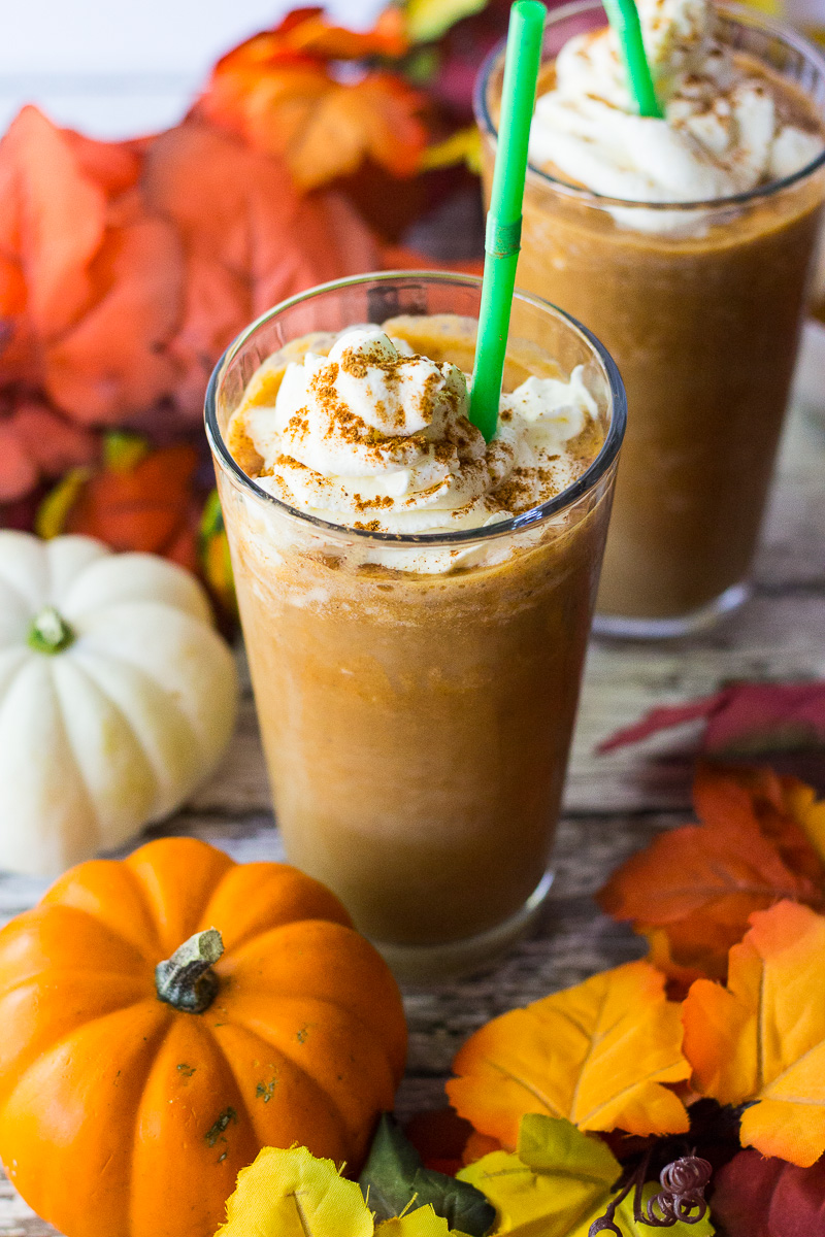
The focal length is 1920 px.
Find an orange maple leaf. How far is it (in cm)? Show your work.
Position in the image: (578, 1059)
Edge pixels: (447, 1089), (680, 1037)
Size in pixels = sqrt((680 - 447)^2 + (1089 - 1037)^2) = 239 px
Physical size ≈ 5.2 cm
Depth = focal length * physical size / size in pixels = 1920 * 5.2 / 239 = 41.8 cm
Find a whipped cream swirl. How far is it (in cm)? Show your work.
Position in the image: (409, 439)
Edge pixels: (243, 429), (588, 462)
Size in pixels = sqrt((588 - 243)^2 + (462 - 429)^2) = 347 px
Physical size ≈ 7.0 cm
Depth = focal length * physical size / size in pixels = 1920 * 7.0 / 347 = 38.7 cm
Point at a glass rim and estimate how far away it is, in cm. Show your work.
Position in the image: (423, 538)
Edge pixels: (204, 404), (624, 434)
Size in pixels = sqrt((624 - 204)^2 + (434 - 404)^2) = 421 px
Physical size ≈ 8.6 cm
Depth = focal length * physical size / size in pixels = 1920 * 8.6 / 421 = 39.2 cm
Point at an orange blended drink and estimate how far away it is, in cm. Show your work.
Position in the image: (415, 595)
Edge pixels: (395, 273), (434, 971)
Size in pixels = sqrt((434 - 395)^2 + (971 - 273)^2) = 699 px
Physical size ≈ 15.0 cm
Depth = focal length * physical size / size in pixels = 1920 * 15.0 / 699 = 41.2 cm
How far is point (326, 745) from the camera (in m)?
0.43
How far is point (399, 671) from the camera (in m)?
0.40
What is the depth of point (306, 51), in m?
0.60
